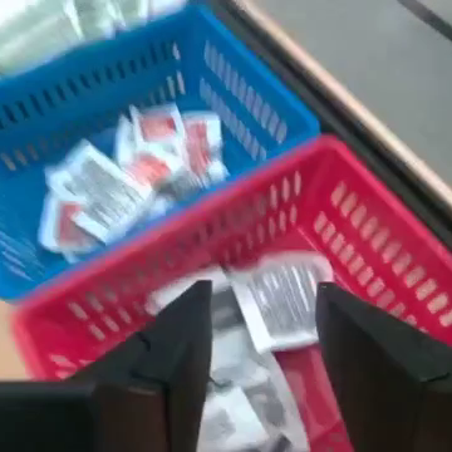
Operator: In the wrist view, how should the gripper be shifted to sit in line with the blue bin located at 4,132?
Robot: left by 12.8 cm / up by 2.8 cm
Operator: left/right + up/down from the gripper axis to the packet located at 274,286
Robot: right by 1.2 cm / down by 3.9 cm
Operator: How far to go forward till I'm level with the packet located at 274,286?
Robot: 7.6 cm
